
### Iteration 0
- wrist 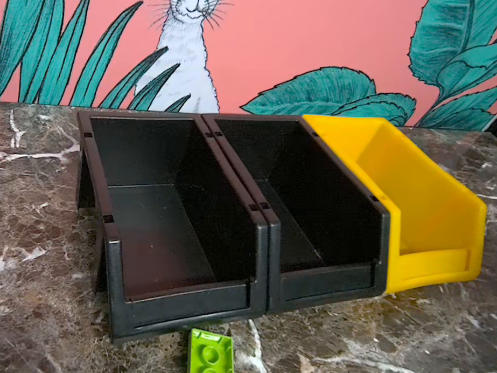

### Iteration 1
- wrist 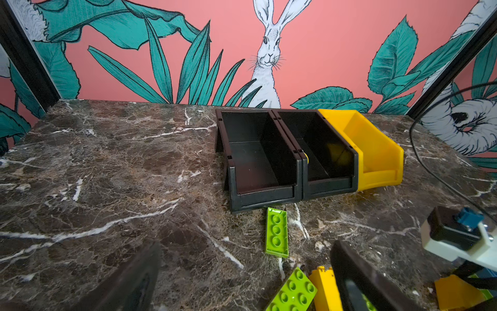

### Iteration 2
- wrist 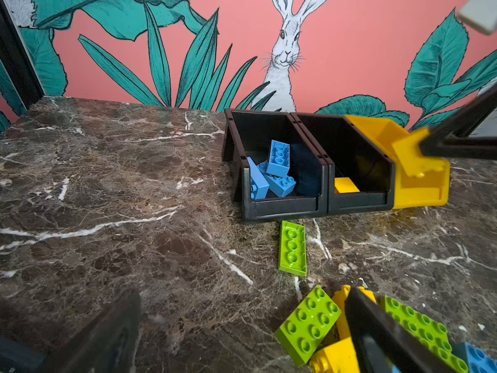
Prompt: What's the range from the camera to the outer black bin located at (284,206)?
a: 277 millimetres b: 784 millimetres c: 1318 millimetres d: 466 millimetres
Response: a

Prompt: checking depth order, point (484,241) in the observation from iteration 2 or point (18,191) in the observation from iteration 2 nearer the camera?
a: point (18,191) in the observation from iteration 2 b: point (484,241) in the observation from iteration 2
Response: a

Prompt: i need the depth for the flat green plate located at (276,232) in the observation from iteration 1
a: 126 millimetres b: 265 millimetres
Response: b

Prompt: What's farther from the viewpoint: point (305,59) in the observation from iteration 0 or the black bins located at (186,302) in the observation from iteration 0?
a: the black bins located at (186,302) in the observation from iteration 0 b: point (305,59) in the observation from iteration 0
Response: b

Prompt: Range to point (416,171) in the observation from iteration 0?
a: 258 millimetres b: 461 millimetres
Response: b

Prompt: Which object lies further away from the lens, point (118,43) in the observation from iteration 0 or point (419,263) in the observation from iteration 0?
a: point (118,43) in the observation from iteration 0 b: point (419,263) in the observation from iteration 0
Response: a

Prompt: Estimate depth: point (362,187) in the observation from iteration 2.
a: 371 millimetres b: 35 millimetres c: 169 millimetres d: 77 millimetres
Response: a

